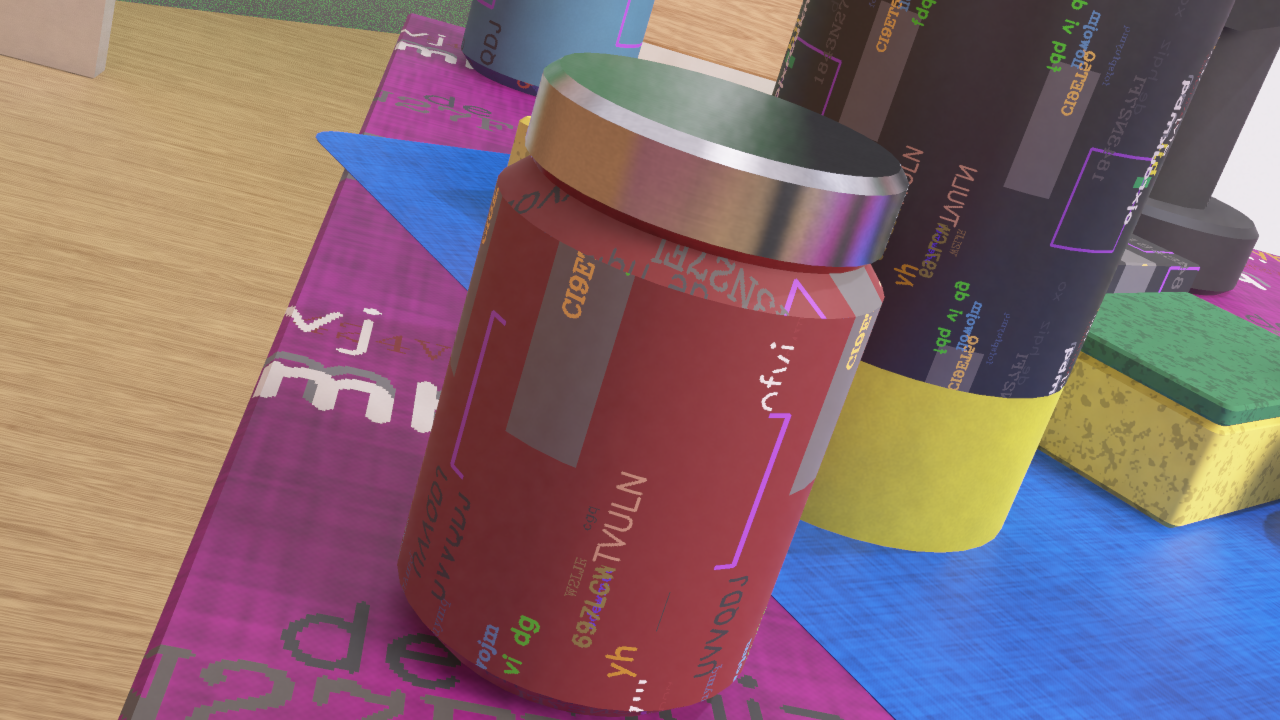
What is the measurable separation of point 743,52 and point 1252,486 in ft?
6.446

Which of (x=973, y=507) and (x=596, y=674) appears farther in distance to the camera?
(x=973, y=507)

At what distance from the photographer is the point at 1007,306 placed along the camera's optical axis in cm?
29.3

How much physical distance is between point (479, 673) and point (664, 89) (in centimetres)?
9.7

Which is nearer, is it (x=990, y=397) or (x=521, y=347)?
(x=521, y=347)

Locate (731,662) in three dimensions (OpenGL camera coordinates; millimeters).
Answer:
(15, -50, -228)

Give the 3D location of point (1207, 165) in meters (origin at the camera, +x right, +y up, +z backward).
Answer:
(0.270, 0.093, -0.664)

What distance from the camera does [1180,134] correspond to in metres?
0.654

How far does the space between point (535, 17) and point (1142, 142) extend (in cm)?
38.3

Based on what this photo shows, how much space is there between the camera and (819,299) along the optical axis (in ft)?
0.655

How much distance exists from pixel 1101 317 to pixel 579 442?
251 mm

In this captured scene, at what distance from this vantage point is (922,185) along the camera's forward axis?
28.5cm

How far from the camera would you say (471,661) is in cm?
21.8

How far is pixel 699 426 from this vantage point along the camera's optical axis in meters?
0.199

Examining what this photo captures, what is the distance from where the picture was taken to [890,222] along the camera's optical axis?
8.15 inches

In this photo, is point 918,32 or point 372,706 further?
point 918,32

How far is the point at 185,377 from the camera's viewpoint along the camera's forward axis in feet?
6.395
